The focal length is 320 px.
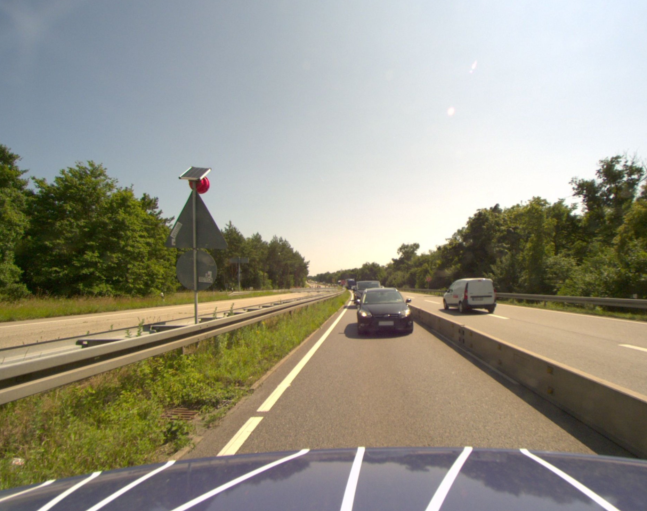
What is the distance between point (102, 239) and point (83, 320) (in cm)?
1605

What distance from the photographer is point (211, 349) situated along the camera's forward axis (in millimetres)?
5971

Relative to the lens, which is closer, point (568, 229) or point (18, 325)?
point (18, 325)

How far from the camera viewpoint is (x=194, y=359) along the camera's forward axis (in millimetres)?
5759

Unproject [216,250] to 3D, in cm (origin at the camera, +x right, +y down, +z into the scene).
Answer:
(-180, -6, 588)

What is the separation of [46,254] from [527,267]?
128 ft

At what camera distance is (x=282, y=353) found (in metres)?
7.12

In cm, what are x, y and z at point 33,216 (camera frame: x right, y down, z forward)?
(-2126, -269, 2710)

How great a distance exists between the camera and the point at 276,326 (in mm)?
10683

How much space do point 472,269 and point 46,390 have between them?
4305 centimetres

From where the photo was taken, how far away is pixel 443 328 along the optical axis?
28.5 ft

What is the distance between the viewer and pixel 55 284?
90.0 feet

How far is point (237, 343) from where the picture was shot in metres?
7.00

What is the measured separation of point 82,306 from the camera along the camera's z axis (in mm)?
19375

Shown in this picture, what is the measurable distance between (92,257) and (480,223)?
132 ft

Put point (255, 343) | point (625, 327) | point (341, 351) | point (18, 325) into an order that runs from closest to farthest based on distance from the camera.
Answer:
point (255, 343) → point (341, 351) → point (625, 327) → point (18, 325)

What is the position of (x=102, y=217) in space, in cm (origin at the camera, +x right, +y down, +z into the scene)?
(-1761, -289, 2878)

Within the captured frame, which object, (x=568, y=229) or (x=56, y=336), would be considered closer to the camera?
(x=56, y=336)

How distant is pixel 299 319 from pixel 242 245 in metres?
62.8

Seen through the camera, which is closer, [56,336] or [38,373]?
[38,373]

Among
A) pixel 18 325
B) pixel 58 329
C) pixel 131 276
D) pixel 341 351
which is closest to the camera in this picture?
pixel 341 351

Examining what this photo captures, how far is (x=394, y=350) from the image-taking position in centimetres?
774

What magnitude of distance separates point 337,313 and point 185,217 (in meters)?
14.0
